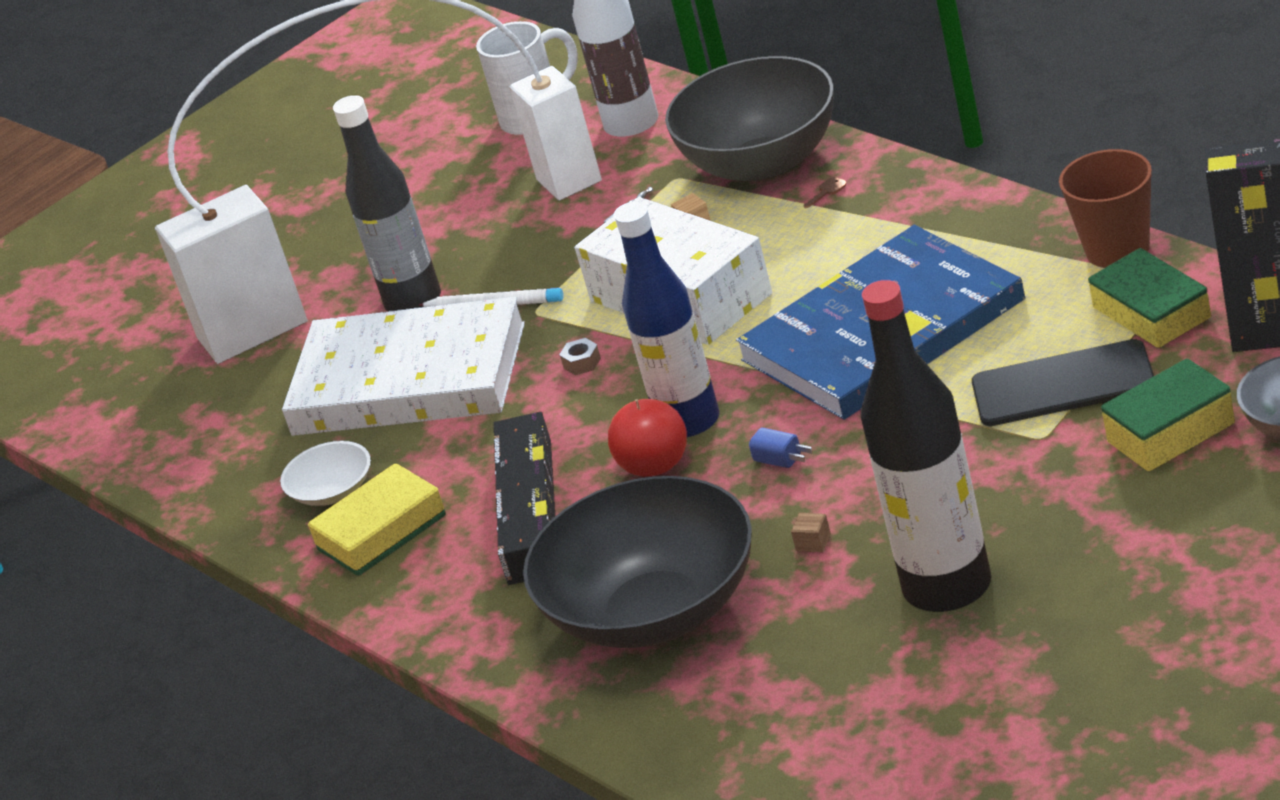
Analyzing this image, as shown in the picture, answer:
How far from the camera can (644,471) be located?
2.83 m

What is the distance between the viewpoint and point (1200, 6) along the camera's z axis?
196.32 inches

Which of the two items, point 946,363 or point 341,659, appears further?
point 341,659

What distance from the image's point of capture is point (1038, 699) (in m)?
2.51

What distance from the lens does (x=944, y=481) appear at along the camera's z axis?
2547 mm

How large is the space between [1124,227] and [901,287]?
0.21 metres

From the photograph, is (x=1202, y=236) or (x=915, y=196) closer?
(x=915, y=196)

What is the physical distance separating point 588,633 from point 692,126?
801 millimetres

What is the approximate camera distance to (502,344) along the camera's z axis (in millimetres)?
3028

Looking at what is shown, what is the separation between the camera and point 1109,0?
506.4 cm

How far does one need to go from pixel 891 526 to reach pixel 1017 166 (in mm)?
2228

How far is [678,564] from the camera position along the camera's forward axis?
2742 mm

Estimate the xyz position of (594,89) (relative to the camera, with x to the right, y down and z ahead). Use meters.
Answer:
(-0.048, -0.326, 3.327)

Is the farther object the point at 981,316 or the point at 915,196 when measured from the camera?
the point at 915,196

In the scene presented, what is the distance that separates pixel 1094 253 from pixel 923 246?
0.542 ft

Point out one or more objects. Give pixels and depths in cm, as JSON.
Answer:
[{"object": "box", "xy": [699, 260], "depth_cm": 299.8}, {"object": "marker", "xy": [520, 296], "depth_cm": 312.0}]

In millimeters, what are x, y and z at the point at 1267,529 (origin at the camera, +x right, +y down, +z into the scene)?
(516, 107, 2611)

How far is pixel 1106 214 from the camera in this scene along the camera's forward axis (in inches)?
114.23
